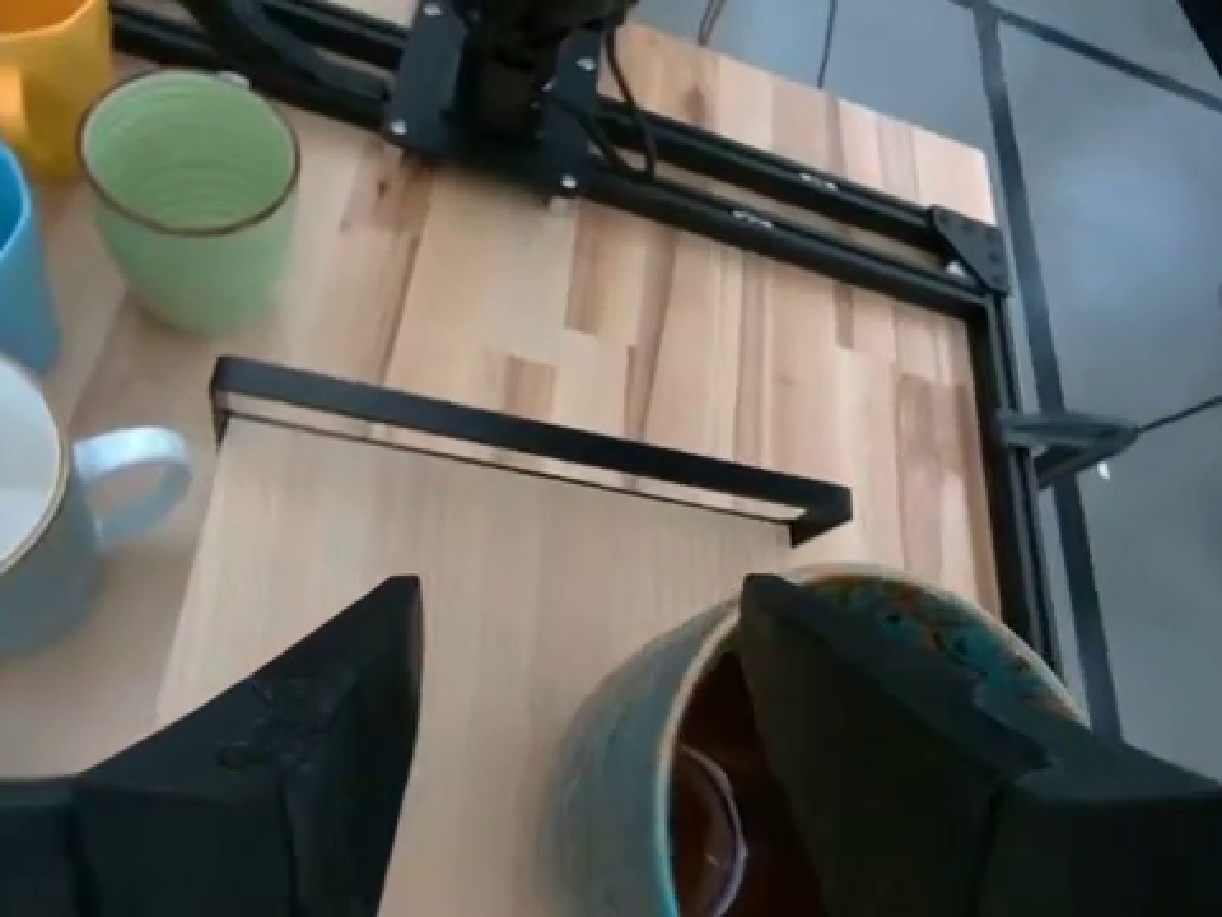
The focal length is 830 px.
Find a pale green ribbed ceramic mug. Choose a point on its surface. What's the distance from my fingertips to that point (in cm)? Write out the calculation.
Where the fingertips would meet: at (596, 607), depth ≈ 10.9 cm
Pale green ribbed ceramic mug: at (189, 143), depth ≈ 36.5 cm
Ahead = object depth - fingertip depth = 36.5 - 10.9 = 25.6 cm
Right of the fingertips ≈ -15.5 cm
Down from the fingertips ≈ -16.1 cm
Straight-line distance = sqrt(ahead^2 + right^2 + down^2) = sqrt(25.6^2 + (-15.5)^2 + (-16.1)^2) = 34.0 cm
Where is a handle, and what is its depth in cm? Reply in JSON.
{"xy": [120, 449], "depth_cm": 28.8}
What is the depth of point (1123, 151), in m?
2.32
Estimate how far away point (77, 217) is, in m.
0.43
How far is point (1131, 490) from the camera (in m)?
1.79
